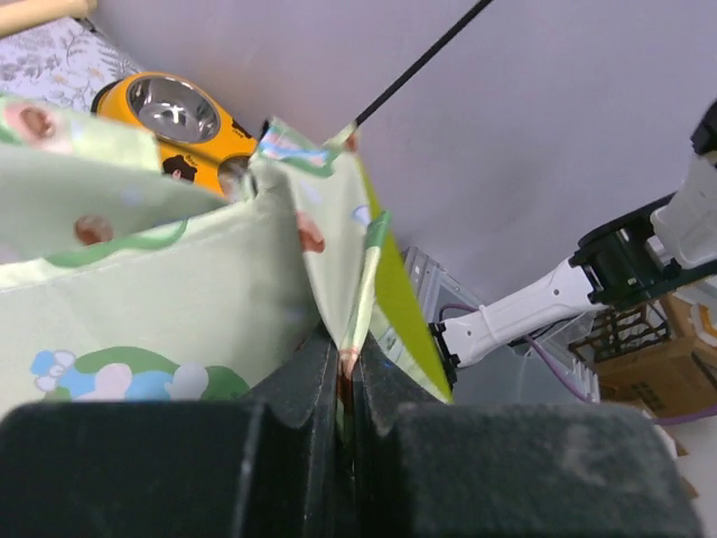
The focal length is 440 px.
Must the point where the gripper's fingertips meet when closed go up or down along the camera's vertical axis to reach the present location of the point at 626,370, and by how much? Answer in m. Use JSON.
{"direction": "down", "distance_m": 0.460}

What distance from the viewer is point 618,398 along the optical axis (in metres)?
2.171

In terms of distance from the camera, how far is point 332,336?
119 millimetres

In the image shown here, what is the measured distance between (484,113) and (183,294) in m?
0.601

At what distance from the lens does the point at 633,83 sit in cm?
56.6

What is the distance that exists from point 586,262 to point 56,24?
33.26 inches

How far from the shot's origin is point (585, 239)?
1.632 feet

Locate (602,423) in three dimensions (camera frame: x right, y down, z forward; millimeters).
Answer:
(19, 11, 33)

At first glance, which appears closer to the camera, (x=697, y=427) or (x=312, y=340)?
(x=312, y=340)

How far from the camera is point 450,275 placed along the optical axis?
3.038ft

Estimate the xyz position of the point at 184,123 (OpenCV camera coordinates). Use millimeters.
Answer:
(-267, -241, 706)

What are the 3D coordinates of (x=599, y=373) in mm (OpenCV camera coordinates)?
(1307, 525, 2273)

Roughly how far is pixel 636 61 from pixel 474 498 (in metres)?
0.687

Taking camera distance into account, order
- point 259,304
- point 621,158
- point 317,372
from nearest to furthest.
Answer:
point 317,372
point 259,304
point 621,158

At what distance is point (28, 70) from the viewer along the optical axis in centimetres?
61.7

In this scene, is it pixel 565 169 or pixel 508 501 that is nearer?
pixel 508 501

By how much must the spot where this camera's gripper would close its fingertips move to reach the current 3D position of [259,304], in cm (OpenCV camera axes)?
(-3.4, -0.6, 2.2)

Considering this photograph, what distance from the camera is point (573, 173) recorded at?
0.676 m

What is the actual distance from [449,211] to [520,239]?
0.453 feet

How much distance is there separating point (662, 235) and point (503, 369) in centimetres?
50.3

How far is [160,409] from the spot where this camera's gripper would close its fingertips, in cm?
11.6

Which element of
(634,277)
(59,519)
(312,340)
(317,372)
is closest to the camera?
(59,519)

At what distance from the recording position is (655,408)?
6.868 ft

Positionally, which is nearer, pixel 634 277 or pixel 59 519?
pixel 59 519

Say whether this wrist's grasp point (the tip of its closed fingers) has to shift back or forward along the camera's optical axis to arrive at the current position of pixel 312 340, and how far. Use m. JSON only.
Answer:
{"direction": "back", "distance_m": 0.033}

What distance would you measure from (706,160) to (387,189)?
548 millimetres

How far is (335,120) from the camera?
736 mm
